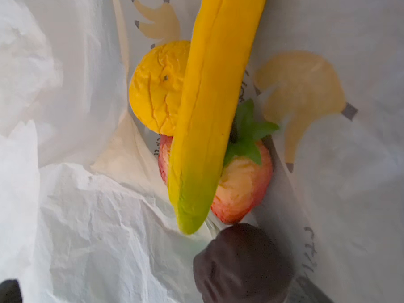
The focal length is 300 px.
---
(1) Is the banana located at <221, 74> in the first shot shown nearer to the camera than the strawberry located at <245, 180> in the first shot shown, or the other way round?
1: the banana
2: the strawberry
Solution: 1
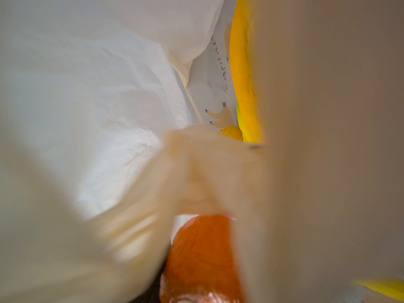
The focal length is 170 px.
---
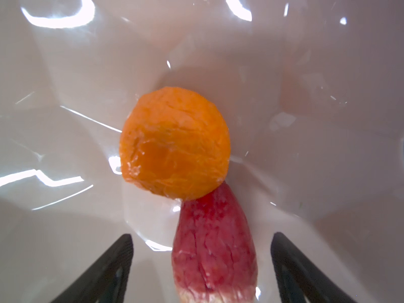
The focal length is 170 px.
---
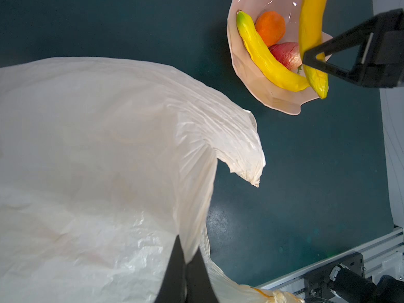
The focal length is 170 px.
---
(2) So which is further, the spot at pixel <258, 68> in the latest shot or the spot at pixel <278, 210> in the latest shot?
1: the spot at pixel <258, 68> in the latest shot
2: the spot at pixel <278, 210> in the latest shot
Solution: 2
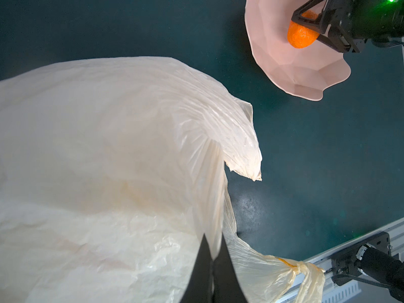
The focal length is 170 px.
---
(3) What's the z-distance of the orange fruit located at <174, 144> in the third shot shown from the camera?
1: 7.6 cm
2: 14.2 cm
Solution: 1
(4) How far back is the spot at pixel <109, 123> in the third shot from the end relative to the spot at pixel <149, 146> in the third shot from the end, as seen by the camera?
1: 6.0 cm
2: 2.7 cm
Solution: 2
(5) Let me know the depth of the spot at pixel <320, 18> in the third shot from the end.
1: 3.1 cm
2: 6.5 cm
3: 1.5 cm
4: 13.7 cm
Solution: 2
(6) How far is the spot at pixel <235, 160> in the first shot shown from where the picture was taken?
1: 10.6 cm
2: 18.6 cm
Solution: 2
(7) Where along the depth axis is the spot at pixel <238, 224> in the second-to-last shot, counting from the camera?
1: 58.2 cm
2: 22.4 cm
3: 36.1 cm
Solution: 3
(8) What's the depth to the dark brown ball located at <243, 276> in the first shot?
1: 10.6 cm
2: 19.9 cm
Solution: 2
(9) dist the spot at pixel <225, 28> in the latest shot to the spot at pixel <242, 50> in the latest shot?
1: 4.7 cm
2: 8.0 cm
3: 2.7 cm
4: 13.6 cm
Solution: 1
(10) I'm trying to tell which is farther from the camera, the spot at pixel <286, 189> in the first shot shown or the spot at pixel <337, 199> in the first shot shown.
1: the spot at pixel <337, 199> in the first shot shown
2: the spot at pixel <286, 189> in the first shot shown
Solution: 2
